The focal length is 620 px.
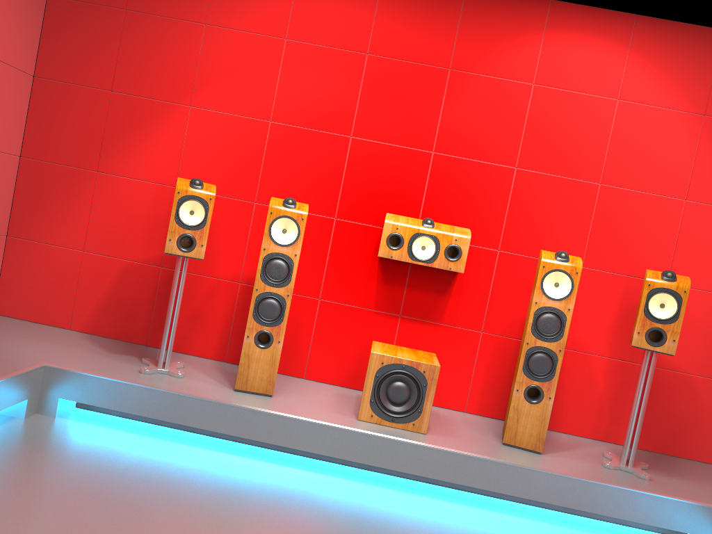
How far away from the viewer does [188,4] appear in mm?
3732

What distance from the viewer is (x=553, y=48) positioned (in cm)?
362

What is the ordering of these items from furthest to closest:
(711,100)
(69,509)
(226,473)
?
(711,100) > (226,473) > (69,509)

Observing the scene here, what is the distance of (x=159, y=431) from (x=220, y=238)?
47.4 inches

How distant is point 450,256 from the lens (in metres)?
3.70

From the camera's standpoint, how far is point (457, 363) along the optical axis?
372 cm

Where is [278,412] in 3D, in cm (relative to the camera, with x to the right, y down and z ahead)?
(-38, 71, 301)

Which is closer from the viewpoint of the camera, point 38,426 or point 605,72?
point 38,426

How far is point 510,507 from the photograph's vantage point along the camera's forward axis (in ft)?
10.0

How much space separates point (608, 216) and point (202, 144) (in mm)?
2465

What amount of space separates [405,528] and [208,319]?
181cm

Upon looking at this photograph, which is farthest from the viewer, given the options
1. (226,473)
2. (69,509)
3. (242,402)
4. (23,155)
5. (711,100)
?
(23,155)

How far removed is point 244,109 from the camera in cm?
374

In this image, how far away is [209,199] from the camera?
3.24 m

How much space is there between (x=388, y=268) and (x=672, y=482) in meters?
1.88

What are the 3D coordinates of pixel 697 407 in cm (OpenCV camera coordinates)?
(202, 83, 365)

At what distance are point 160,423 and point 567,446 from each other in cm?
221

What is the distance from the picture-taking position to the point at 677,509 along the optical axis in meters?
2.90

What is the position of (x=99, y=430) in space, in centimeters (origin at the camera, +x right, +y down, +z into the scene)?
(-125, 80, 301)

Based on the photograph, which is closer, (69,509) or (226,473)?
(69,509)

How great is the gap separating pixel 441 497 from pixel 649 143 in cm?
234

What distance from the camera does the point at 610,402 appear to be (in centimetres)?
368

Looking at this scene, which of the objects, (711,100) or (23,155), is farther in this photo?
(23,155)
